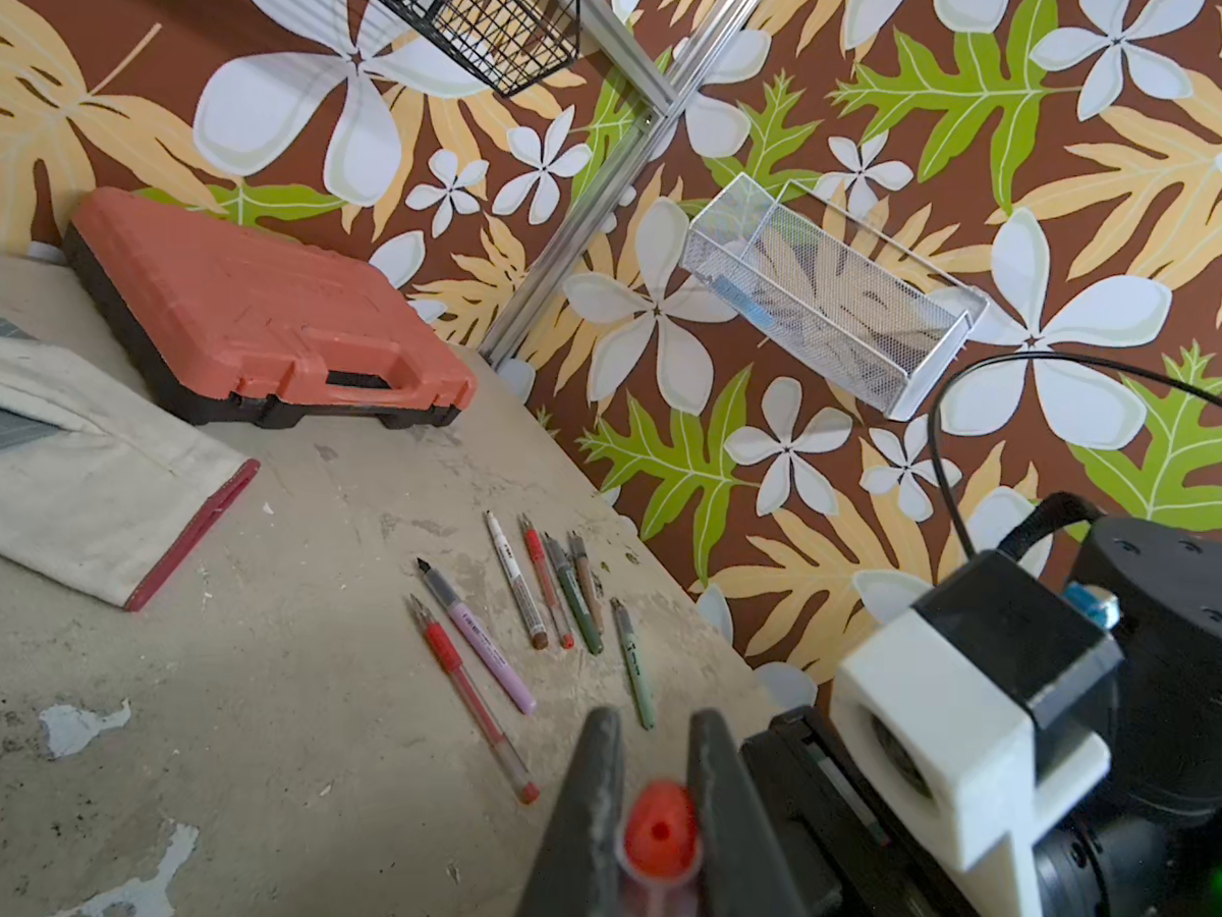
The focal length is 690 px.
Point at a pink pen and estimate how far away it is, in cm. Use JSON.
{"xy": [435, 582], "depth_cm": 46.4}
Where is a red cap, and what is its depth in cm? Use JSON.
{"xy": [659, 837], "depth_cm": 7.3}
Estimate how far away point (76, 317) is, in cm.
44.1
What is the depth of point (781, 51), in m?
0.84
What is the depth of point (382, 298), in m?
0.65
